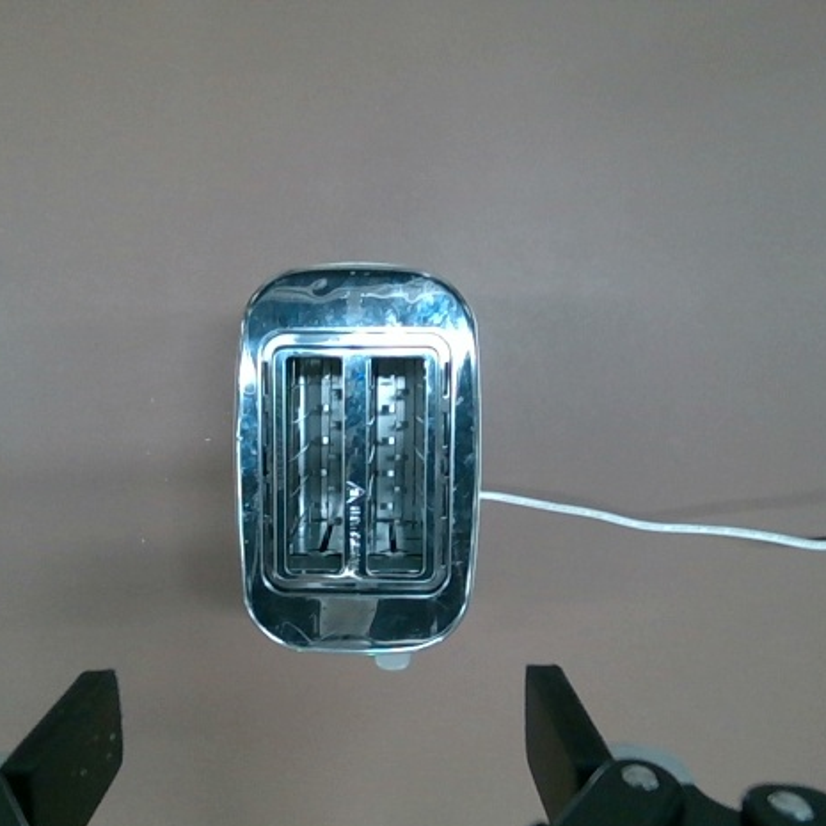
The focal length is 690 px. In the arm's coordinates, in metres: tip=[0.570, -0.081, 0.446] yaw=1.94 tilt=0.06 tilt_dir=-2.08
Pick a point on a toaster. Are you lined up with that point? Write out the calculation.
Toaster: at (356, 453)
Where the gripper would land: (364, 493)
Gap right in the image ~ -0.005 m
Gap up in the image ~ 0.026 m
Image right, in the arm's axes = (cos(yaw), sin(yaw)) = (cos(1.94), sin(1.94)) = (-0.361, 0.933)
Image up, in the arm's axes = (-sin(yaw), cos(yaw)) = (-0.933, -0.361)
Move = gap right * image right + gap up * image up = -0.005 * (-0.361, 0.933) + 0.026 * (-0.933, -0.361) = (-0.022, -0.014) m
Target = tip + move = (0.570, -0.081) + (-0.022, -0.014) = (0.548, -0.095) m
Distance to move = sqrt((-0.022)**2 + (-0.014)**2) = 0.026 m
Lined up (within 0.02 m)? 0.026 >= 0.02, so no
